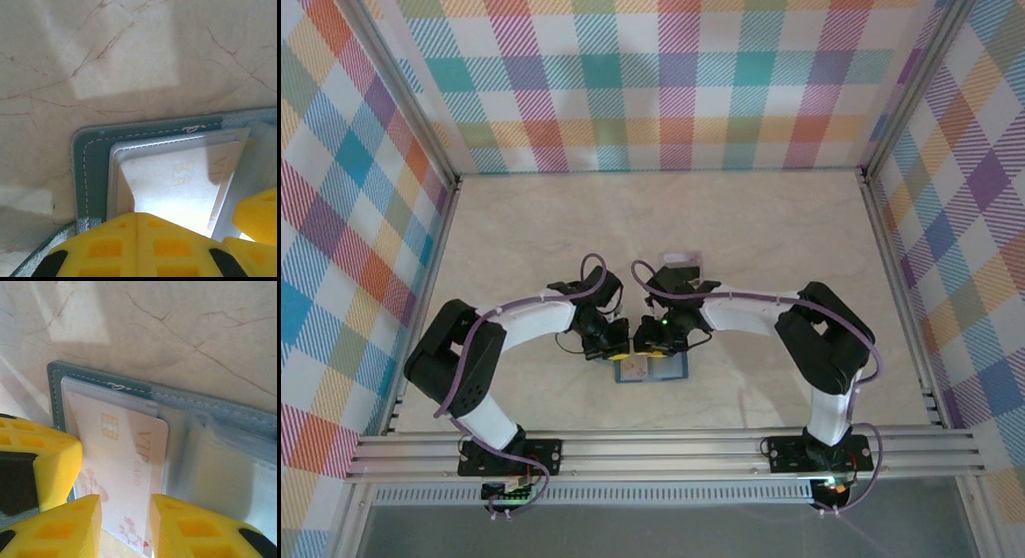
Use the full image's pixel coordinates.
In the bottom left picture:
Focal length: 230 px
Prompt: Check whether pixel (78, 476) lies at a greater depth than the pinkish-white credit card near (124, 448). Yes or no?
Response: Yes.

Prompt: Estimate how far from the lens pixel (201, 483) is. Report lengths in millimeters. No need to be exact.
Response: Approx. 85 millimeters.

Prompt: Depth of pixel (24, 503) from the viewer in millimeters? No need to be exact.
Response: Approx. 80 millimeters.

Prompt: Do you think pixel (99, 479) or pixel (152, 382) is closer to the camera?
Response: Pixel (152, 382).

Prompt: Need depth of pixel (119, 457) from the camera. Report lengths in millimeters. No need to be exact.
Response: Approx. 105 millimeters.

